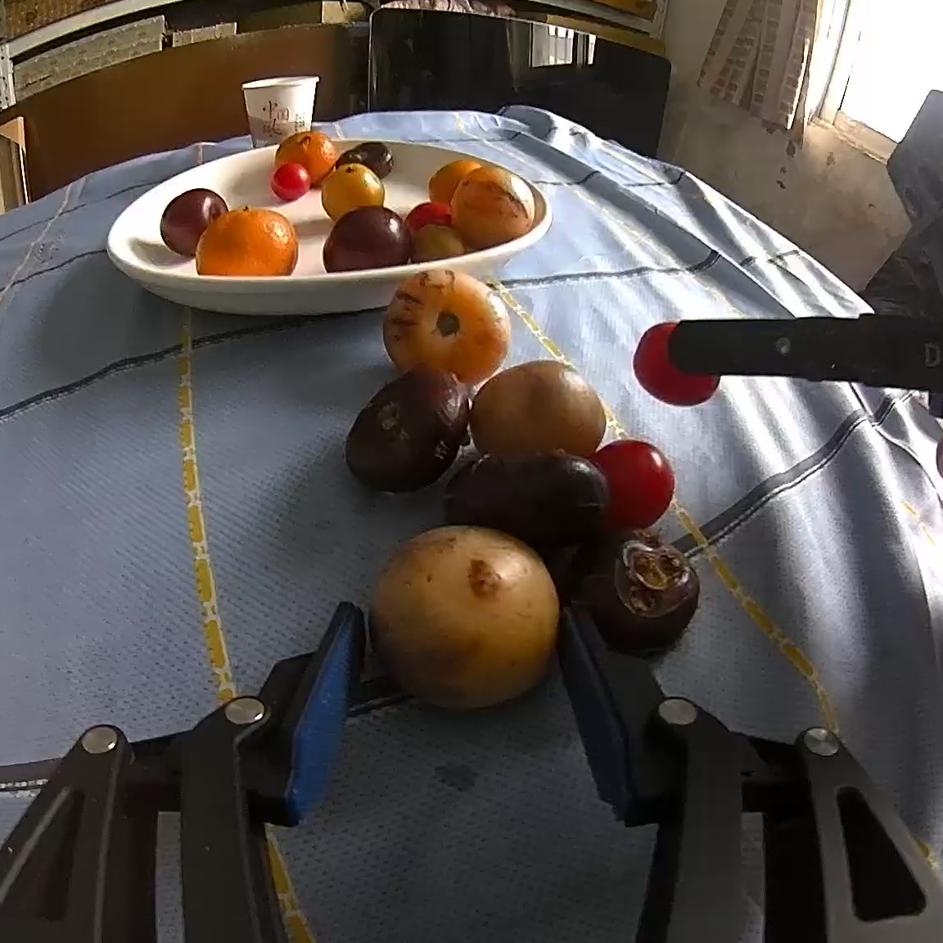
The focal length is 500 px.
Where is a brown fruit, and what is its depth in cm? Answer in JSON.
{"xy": [541, 404], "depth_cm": 13.9}
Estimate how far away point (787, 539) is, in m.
0.166
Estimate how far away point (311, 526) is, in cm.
15.0
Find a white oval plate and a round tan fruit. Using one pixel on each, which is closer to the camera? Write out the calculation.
White oval plate: pixel (241, 176), depth ≈ 29.5 cm
Round tan fruit: pixel (464, 608), depth ≈ 10.1 cm
Compare the depths: 10.1 < 29.5
Answer: round tan fruit
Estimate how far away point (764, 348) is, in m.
0.126
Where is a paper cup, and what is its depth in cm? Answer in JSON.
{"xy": [277, 106], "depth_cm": 33.1}
